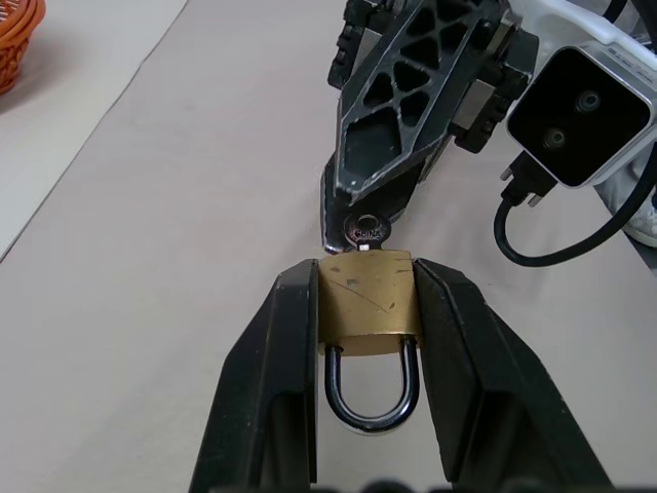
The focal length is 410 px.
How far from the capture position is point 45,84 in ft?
1.306

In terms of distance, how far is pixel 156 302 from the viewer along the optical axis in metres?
0.222

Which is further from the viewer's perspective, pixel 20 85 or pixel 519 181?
pixel 20 85

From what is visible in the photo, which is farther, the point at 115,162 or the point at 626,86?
the point at 115,162

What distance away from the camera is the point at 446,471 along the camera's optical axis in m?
0.072

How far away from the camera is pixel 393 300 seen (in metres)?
0.090

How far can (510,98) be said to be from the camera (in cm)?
13.3

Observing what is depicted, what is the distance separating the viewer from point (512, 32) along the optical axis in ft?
0.406

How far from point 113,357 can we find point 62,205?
0.139 m

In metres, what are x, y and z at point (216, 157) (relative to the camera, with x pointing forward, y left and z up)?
(0.310, 0.086, 0.069)

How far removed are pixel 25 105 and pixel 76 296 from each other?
0.259 m

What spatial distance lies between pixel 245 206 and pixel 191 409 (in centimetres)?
13.4

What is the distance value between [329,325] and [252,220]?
7.25 inches

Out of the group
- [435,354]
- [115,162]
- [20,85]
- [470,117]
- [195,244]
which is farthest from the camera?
[20,85]

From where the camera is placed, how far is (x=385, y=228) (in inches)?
4.11

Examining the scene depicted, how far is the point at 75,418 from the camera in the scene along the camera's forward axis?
0.183 metres

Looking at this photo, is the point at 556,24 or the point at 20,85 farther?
the point at 20,85

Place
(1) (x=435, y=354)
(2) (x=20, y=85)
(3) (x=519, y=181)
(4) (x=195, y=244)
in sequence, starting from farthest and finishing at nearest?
1. (2) (x=20, y=85)
2. (4) (x=195, y=244)
3. (3) (x=519, y=181)
4. (1) (x=435, y=354)

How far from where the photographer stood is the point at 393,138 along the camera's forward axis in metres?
0.099

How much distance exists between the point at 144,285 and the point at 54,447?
0.088m

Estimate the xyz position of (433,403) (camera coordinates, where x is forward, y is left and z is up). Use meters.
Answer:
(0.080, -0.021, -0.031)

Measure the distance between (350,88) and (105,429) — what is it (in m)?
0.179

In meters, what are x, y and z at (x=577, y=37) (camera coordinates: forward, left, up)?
(0.128, -0.080, 0.068)
